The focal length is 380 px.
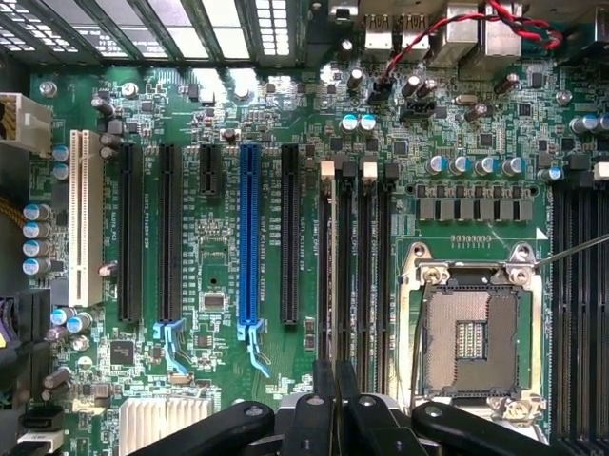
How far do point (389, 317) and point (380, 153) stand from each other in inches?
3.40

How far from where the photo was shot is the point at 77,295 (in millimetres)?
179

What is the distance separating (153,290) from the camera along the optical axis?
0.637 feet

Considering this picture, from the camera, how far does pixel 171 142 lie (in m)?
0.193

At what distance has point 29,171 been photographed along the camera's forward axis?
193 millimetres

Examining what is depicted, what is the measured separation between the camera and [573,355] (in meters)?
0.197

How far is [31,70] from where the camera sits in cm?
19.2

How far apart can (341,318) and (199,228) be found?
8.7 cm

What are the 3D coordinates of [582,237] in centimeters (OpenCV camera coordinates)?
(14.8, 0.2, 19.7)

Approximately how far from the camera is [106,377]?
0.193 m

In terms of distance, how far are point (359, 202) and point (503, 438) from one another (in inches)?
5.04

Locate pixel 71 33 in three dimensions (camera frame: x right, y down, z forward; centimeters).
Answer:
(-10.4, -8.9, 16.6)

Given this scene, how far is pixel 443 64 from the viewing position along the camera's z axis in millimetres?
192

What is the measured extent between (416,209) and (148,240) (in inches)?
5.53

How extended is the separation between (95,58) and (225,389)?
0.183 meters

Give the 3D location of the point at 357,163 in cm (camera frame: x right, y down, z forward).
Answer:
(2.8, -3.6, 19.6)

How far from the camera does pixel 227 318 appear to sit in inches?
7.68

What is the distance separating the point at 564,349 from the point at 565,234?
6.1cm
